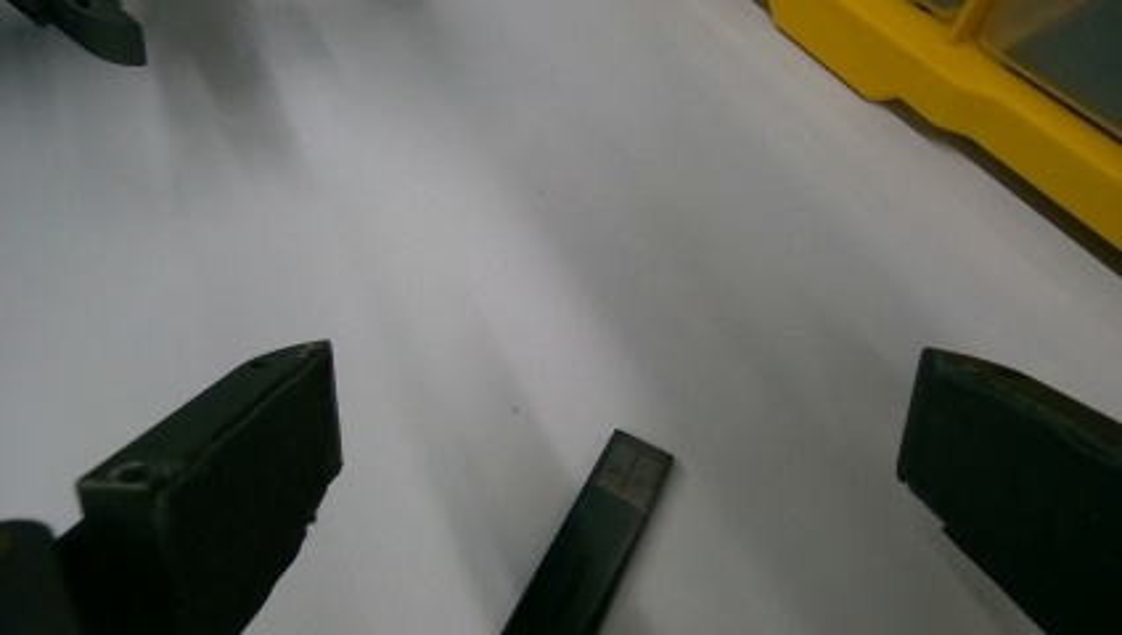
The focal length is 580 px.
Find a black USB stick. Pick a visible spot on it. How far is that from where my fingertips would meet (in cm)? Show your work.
Where the fingertips would meet: pixel (605, 350), depth ≈ 11.2 cm
Black USB stick: pixel (575, 583), depth ≈ 12.3 cm
Forward = object depth - fingertip depth = 12.3 - 11.2 = 1.1 cm
Right of the fingertips ≈ -0.5 cm
Down from the fingertips ≈ 5.1 cm
Straight-line distance = √(forward² + right² + down²) = √(1.1² + (-0.5)² + 5.1²) = 5.2 cm
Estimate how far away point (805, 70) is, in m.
0.20
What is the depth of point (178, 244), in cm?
19.1
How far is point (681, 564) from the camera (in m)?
0.13
